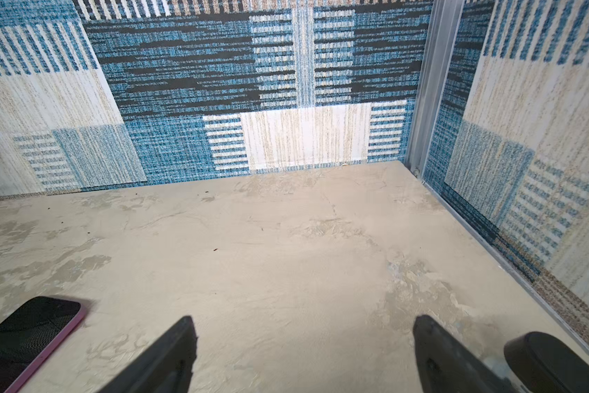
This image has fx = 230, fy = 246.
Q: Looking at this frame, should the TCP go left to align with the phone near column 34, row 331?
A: yes
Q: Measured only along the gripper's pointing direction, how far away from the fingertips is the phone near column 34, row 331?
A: around 84 mm
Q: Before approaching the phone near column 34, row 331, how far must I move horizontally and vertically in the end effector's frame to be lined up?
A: 263 mm left, 121 mm down
